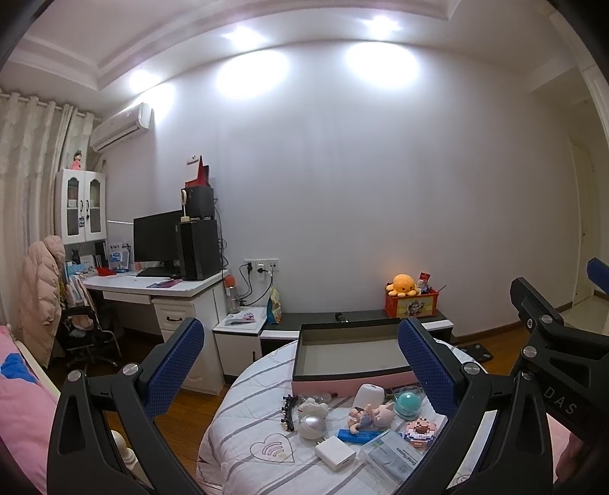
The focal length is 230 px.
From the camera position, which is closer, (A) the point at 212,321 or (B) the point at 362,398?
(B) the point at 362,398

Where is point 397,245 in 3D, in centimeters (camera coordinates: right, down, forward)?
(67.1, -3.7, 150.7)

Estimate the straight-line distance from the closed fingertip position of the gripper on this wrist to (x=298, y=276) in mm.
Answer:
1485

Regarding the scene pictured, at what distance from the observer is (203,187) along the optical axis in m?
1.379

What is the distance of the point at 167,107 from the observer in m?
1.594

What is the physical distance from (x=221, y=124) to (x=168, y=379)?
1880 millimetres

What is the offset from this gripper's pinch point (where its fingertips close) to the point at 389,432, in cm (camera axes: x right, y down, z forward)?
(13.7, 24.1, 12.6)

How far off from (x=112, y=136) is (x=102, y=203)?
2.288 ft

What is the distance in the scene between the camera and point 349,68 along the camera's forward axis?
54.56 inches

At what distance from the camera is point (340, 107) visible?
143.8 cm

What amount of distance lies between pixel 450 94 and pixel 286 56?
1.396 m

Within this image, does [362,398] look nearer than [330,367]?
Yes

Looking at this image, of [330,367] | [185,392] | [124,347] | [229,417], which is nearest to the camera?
[229,417]

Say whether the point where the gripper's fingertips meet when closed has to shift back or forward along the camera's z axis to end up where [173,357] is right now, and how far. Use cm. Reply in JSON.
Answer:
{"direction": "back", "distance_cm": 5.3}

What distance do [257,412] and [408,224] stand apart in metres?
1.477

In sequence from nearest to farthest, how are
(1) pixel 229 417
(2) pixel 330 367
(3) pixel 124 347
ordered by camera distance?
1. (1) pixel 229 417
2. (2) pixel 330 367
3. (3) pixel 124 347

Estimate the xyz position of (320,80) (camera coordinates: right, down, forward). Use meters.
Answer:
(0.164, -1.286, 1.425)

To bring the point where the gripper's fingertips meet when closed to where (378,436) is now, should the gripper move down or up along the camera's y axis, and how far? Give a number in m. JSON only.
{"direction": "down", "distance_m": 0.235}

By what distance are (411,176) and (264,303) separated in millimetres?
1379

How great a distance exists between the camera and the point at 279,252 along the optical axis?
1605mm

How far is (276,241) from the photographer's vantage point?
1.599m

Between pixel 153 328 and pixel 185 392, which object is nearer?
pixel 185 392

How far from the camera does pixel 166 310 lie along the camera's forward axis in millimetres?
1162

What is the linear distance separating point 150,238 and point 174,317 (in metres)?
0.736

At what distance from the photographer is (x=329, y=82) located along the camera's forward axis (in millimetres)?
1421

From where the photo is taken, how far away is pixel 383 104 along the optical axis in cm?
139.8

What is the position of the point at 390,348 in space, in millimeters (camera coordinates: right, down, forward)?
(237, 253, 534)
